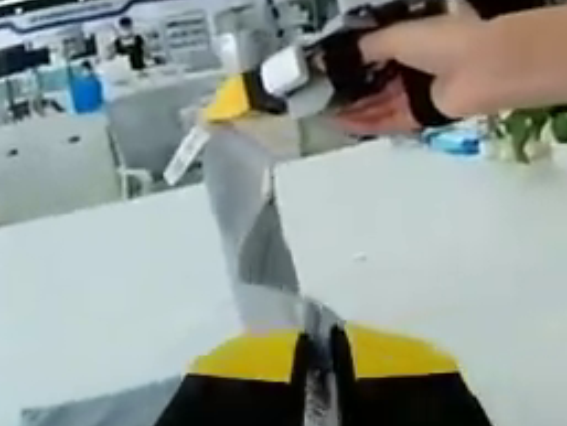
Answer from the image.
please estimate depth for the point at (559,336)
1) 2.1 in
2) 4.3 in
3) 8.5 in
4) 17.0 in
4) 17.0 in
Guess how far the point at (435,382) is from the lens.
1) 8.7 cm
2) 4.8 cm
1) 8.7 cm
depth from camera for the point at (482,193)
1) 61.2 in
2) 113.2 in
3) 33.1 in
3) 33.1 in
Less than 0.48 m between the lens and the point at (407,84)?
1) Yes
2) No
1) Yes
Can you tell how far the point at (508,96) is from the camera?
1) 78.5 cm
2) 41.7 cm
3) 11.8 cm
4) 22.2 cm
4) 22.2 cm
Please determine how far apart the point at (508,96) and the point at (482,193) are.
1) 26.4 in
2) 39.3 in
1) 26.4 in
